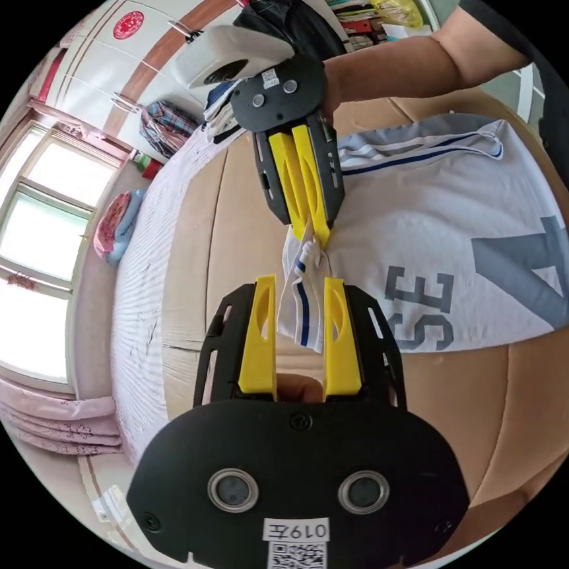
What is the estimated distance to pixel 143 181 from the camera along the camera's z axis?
2.211 meters

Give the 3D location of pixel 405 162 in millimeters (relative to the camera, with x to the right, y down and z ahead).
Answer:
(204, -207, 231)

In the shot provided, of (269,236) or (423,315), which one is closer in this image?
(423,315)

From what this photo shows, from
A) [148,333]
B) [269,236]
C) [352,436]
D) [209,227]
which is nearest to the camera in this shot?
[352,436]

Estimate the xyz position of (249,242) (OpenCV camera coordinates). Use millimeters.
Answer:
(-82, -99, 428)

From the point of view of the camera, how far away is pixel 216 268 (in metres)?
0.483

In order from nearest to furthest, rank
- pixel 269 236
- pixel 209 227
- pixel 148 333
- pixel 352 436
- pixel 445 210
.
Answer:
pixel 352 436 → pixel 445 210 → pixel 269 236 → pixel 209 227 → pixel 148 333

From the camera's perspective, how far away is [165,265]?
778 mm

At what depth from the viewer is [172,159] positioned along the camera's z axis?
1332 millimetres

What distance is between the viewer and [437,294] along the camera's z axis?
0.194 m

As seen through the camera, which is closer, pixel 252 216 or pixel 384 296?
pixel 384 296

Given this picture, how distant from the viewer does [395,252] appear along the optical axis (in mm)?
234

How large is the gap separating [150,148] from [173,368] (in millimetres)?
2920

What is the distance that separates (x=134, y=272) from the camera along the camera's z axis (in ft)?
3.764

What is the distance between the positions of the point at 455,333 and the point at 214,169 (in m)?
0.904

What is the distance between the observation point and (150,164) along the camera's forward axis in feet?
6.817

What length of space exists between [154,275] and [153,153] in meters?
2.408

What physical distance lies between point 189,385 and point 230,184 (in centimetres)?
64.1

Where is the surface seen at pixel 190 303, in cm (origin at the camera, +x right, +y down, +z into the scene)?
(-28.7, 5.8, 52.5)

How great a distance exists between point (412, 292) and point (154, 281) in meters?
1.051

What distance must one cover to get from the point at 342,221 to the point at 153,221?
140.3 cm

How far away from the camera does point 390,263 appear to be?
0.235 metres

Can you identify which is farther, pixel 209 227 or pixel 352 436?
pixel 209 227
